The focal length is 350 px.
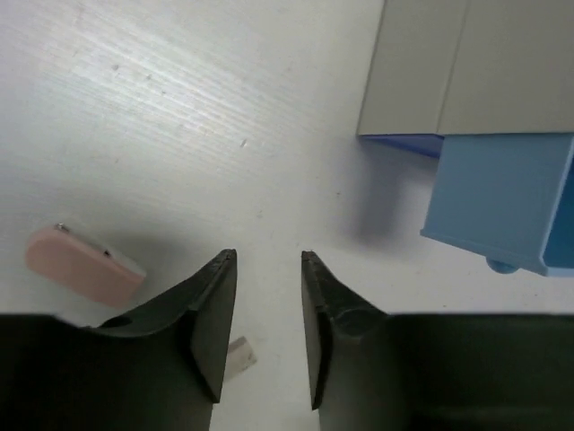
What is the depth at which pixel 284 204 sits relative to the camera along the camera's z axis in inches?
10.74

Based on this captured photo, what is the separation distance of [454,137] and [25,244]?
0.260 m

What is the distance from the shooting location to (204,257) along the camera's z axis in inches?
10.00

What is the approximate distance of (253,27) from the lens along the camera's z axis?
0.238 metres

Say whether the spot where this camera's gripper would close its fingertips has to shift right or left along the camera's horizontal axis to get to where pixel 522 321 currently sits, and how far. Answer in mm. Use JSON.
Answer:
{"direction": "right", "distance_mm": 29}

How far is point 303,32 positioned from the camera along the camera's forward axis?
0.254 m

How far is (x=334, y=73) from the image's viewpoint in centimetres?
27.0

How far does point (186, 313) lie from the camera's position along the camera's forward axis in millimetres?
81

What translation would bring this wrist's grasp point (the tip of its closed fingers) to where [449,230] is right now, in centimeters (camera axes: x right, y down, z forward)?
(10.5, -1.0, 5.7)

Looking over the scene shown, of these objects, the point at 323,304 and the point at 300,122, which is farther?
the point at 300,122

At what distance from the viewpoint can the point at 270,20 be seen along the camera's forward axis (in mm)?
242

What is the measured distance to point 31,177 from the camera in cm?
20.2

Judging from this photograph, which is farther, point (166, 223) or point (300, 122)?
point (300, 122)

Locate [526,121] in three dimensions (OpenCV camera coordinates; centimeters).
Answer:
(11.6, -4.6, 16.3)

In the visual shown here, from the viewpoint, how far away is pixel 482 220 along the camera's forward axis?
187mm

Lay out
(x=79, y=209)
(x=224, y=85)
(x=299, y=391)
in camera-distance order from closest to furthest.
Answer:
1. (x=79, y=209)
2. (x=224, y=85)
3. (x=299, y=391)

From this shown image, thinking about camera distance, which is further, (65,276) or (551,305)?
(551,305)

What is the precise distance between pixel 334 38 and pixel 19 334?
0.926 feet

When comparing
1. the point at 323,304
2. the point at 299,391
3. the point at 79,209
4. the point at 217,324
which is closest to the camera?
the point at 323,304

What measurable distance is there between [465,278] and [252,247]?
25.3cm

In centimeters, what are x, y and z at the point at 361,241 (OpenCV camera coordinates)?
(7.2, 2.0, 31.0)

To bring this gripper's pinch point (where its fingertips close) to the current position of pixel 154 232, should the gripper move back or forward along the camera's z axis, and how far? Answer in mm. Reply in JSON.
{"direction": "forward", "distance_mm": 87}

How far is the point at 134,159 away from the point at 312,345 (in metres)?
0.175

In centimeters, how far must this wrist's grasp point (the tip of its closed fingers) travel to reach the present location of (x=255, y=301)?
13.7

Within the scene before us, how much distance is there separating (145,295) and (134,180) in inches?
3.12

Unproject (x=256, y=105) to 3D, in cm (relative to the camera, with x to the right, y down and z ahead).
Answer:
(-1.7, -8.0, 24.9)
